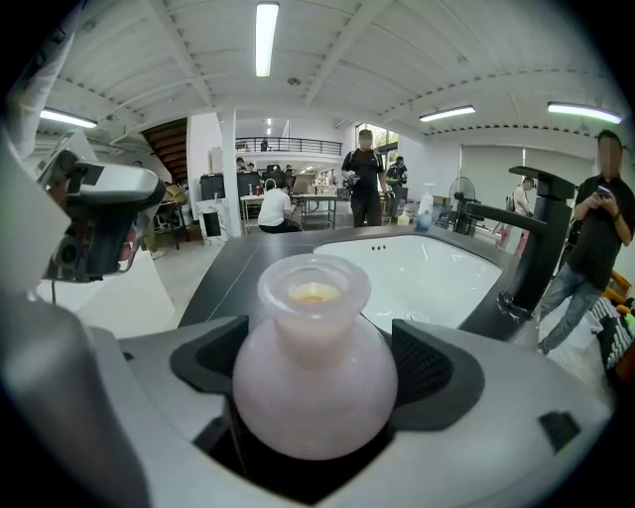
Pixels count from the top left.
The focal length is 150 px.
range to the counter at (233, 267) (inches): 9
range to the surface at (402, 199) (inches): 166
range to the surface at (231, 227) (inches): 115
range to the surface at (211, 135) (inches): 127
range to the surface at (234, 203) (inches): 111
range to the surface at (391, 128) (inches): 122
